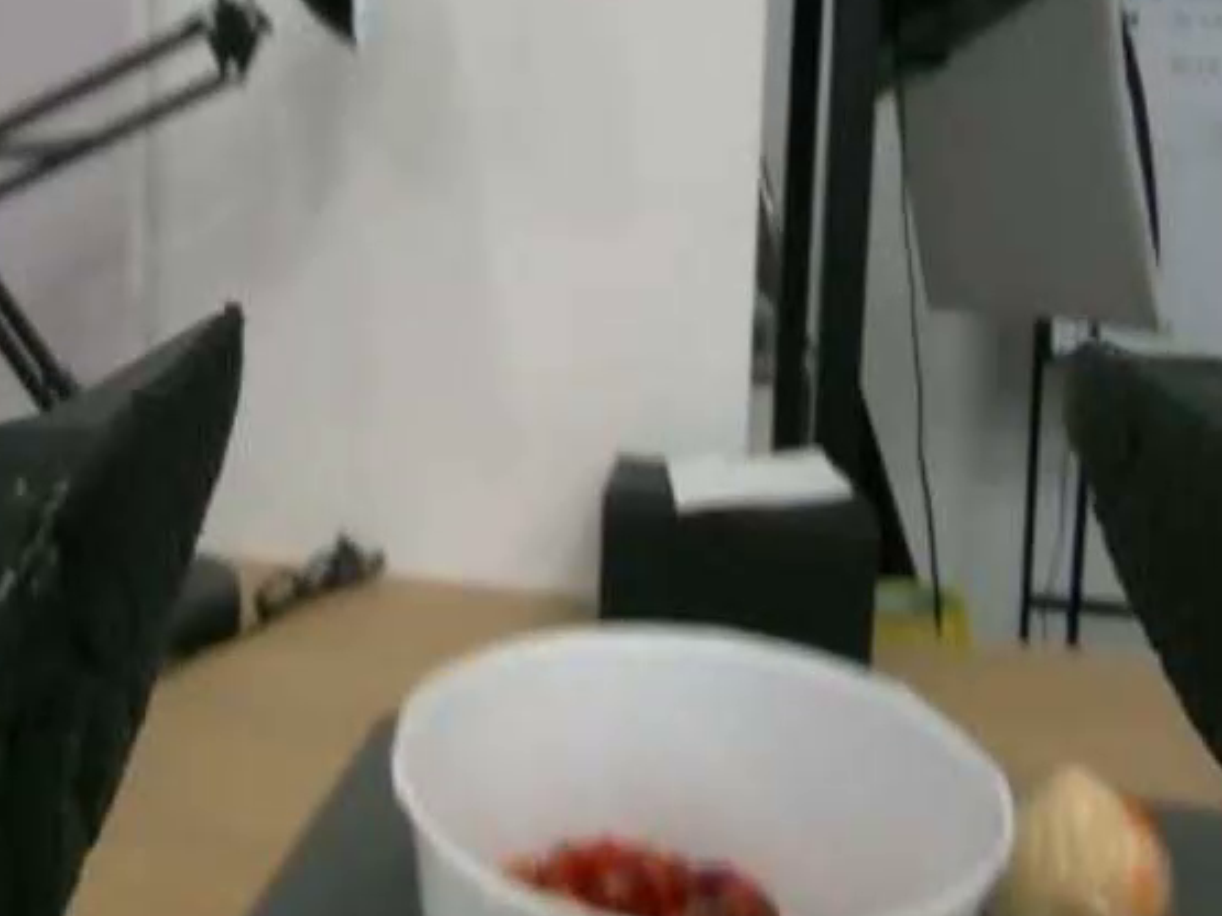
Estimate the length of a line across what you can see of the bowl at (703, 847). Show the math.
Real size ≈ 19.8 cm
Opposite edges: (417, 847), (1009, 847)
Size in the image = 1009 - 417 = 592 px
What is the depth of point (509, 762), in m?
0.48
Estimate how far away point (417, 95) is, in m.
0.91
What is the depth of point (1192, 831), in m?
0.59
